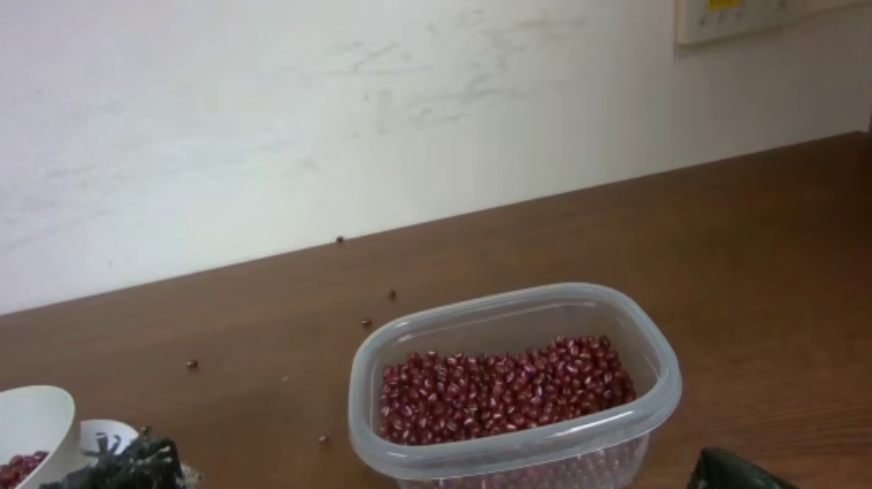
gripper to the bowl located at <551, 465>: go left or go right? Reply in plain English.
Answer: Horizontally, the bowl located at <551, 465> is offset from the gripper to the right.
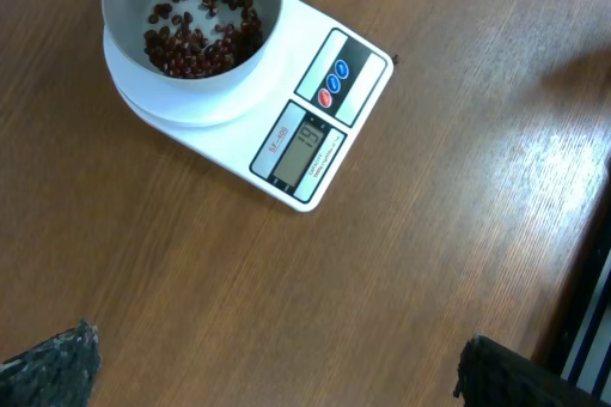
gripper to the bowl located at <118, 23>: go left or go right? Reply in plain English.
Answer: Horizontally, the bowl located at <118, 23> is offset from the gripper to the left.
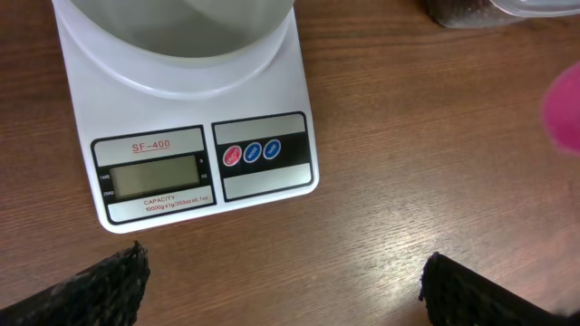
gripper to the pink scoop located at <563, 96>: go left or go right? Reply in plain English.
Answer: Horizontally, the pink scoop located at <563, 96> is offset from the gripper to the right.
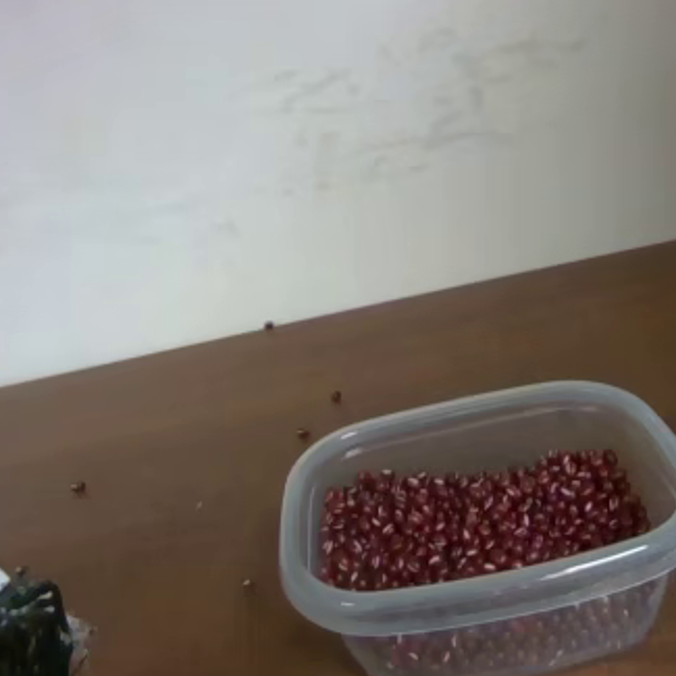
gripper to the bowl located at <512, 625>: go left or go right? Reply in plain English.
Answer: Horizontally, the bowl located at <512, 625> is offset from the gripper to the right.
